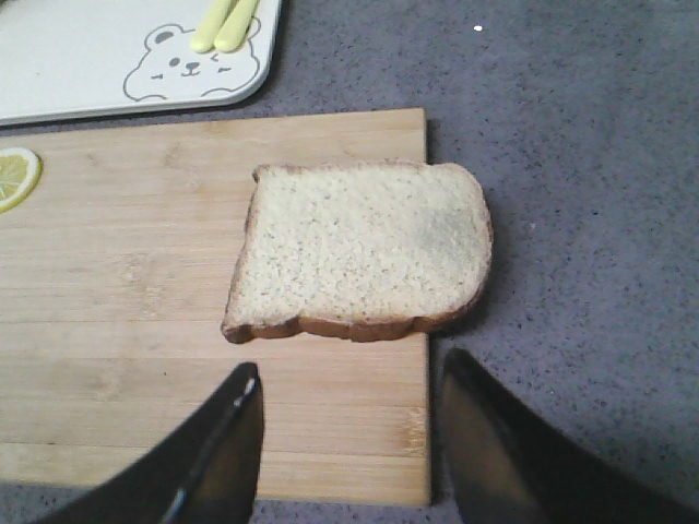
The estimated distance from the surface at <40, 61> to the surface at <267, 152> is 27 cm.
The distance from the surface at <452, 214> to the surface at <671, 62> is 20 cm.
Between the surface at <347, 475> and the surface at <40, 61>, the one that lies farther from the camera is the surface at <40, 61>.
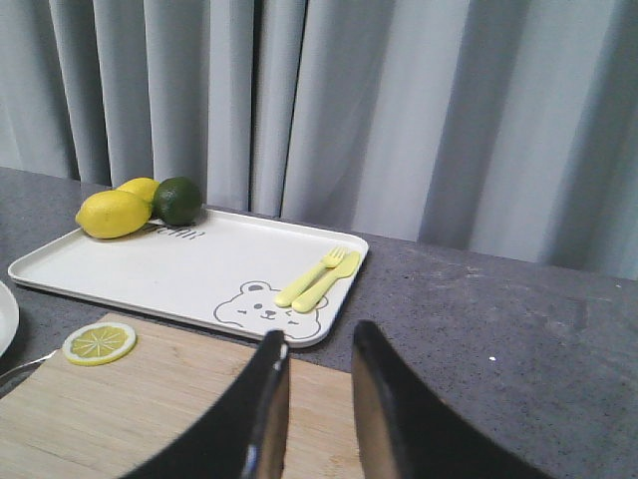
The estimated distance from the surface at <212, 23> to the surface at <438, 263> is 46 cm.
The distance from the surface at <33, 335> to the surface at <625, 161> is 72 cm.
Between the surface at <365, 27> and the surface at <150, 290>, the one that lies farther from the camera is the surface at <365, 27>.
